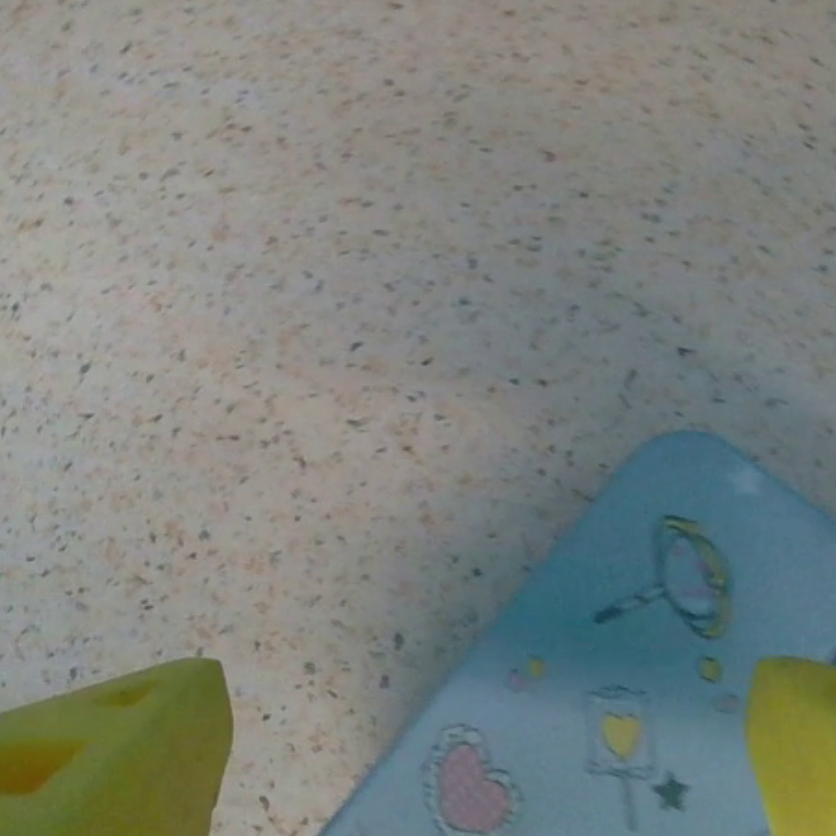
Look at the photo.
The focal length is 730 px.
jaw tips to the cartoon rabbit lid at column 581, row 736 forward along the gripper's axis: 2 centimeters
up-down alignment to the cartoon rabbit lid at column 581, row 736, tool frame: 3 centimeters down
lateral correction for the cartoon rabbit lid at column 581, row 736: Right
